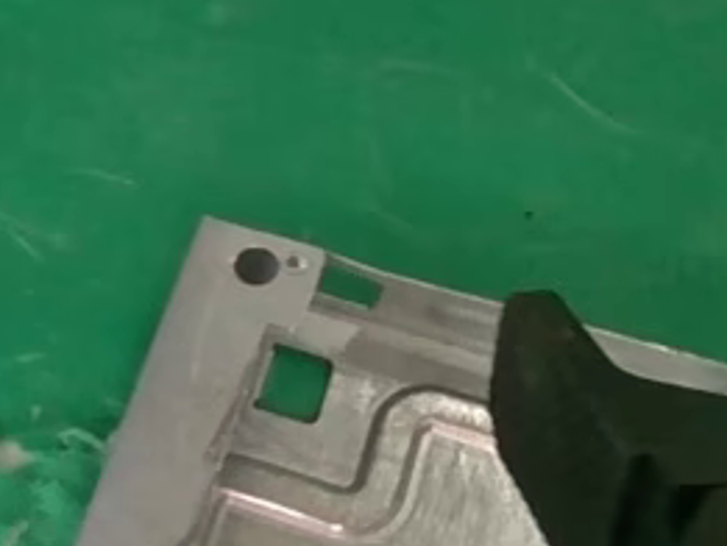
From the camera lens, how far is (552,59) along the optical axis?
0.915ft

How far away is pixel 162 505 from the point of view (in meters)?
0.20

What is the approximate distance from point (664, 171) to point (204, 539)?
0.12 meters

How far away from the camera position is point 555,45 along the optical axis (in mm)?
282

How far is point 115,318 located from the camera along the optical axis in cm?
23.3

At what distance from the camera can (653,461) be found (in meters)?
0.13

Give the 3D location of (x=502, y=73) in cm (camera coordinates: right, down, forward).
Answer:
(2.8, -4.3, 27.5)

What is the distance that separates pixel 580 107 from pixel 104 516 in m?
0.14

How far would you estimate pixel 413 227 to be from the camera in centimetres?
25.2

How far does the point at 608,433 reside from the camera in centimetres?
13.4

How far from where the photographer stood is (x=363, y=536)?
8.57 inches

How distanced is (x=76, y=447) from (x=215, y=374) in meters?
0.03

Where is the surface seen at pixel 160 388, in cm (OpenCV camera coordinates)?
(-3.5, 2.0, 20.6)

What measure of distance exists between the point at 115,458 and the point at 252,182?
76 mm

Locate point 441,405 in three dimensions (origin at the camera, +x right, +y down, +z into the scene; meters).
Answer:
(0.013, 0.024, 0.231)

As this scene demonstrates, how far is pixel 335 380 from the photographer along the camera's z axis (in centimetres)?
23.1

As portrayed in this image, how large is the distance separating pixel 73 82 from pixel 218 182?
4.1 centimetres

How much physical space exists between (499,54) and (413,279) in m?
0.07
